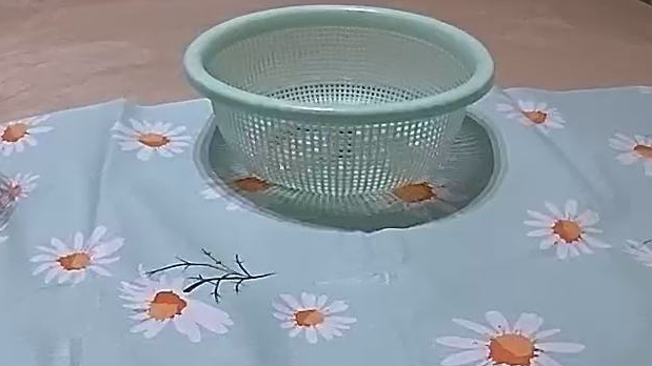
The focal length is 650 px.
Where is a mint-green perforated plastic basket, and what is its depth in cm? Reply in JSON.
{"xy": [354, 70], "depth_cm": 51.3}
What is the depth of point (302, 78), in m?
0.517
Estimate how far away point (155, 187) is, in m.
0.425
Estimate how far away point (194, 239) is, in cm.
38.0
